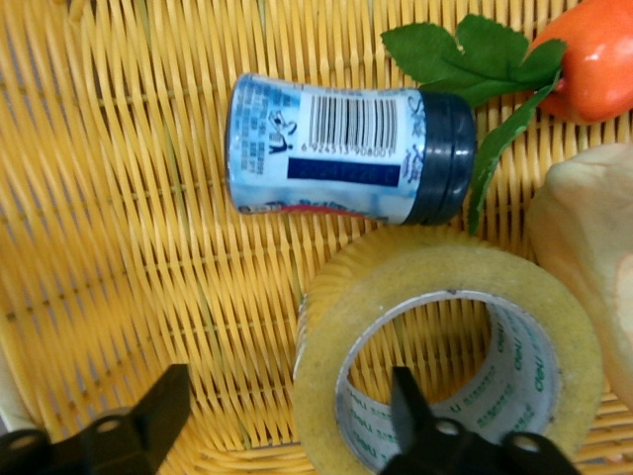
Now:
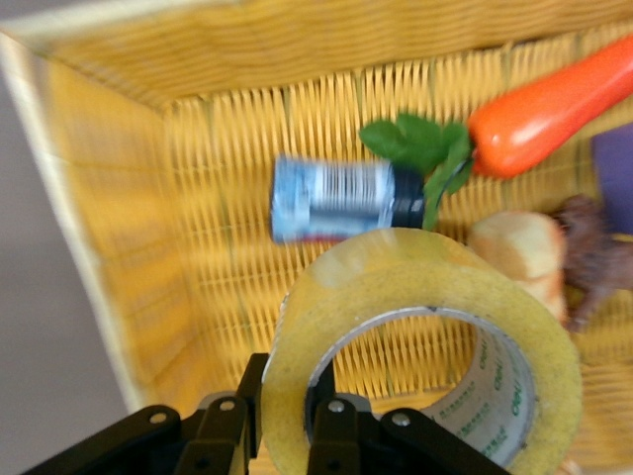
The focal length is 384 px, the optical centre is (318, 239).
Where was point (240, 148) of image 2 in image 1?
[194, 68]
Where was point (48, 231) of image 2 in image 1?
out of view
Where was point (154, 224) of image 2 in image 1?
[66, 178]
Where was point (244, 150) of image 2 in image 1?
[200, 71]
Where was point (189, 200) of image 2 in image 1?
[124, 146]
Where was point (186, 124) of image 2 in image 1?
[112, 30]
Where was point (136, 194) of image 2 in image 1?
[30, 129]
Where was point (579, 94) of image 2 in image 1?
out of view
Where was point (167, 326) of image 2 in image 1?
[90, 328]
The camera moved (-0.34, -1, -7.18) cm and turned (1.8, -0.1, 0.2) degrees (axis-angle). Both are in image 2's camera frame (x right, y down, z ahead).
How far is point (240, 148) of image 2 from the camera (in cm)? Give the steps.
Same point in image 1: (194, 68)
Lens distortion: small
Without the rotation = (194, 68) rotated by (-1.8, 0.1, -0.2) degrees = (196, 83)
Shift in y = 83 - 148 = -65 px
Pixels from centre = 83 - 239 = -156 px
Depth = (focal length * move down - pixels from centre * move ahead) / shift = (384 * (-1) - (-156) * (-7.18)) / (-65) = (-384 - 1120.08) / (-65) = -1504.08 / (-65) = 23.1 cm
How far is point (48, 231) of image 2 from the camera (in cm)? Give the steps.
Same point in image 1: out of view, so can't triangulate
Depth ~ 23.9 cm
